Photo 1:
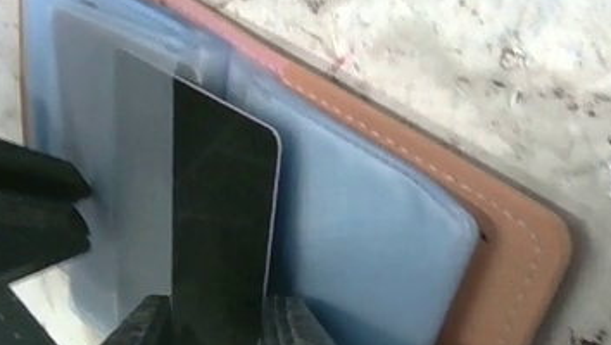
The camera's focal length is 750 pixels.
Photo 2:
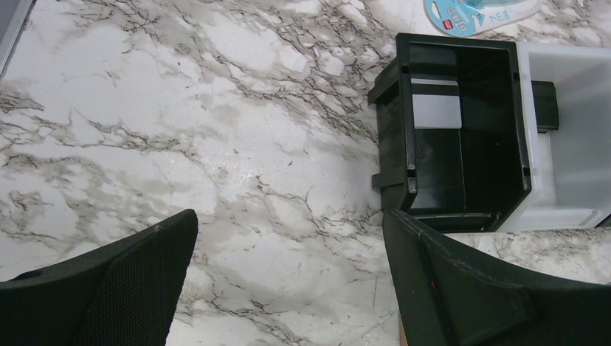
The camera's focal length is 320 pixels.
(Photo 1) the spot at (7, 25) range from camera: 23 centimetres.
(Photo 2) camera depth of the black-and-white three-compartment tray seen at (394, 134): 30 centimetres.
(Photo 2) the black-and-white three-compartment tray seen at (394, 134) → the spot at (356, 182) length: 6 centimetres.
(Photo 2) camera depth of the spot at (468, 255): 9 centimetres.
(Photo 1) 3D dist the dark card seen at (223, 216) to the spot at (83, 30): 6 centimetres.
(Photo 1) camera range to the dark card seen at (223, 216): 15 centimetres.
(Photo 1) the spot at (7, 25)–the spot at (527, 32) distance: 18 centimetres.
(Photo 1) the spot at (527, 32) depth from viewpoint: 10 centimetres.
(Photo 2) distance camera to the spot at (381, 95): 31 centimetres.
